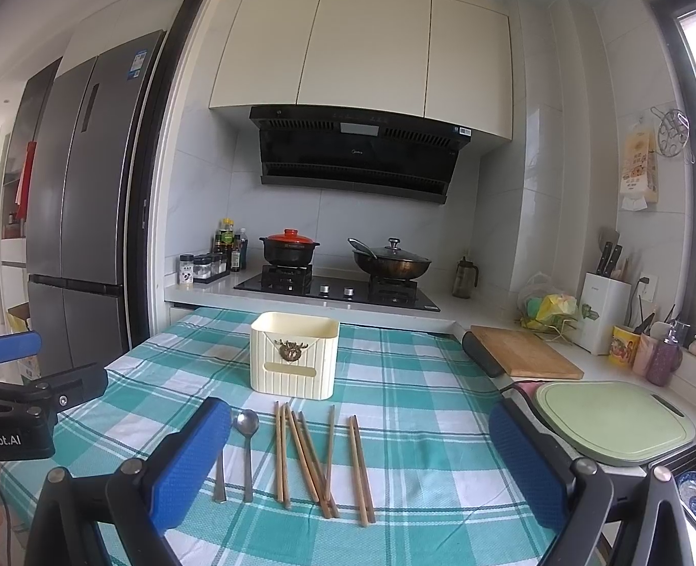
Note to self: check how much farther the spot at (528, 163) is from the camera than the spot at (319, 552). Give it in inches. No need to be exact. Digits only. 29
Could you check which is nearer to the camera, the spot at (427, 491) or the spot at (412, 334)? spot at (427, 491)
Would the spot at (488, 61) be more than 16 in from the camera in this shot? Yes
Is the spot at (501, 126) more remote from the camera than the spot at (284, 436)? Yes
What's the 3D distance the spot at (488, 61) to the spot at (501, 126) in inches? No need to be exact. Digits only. 13
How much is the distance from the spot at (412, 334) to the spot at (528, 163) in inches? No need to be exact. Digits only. 30
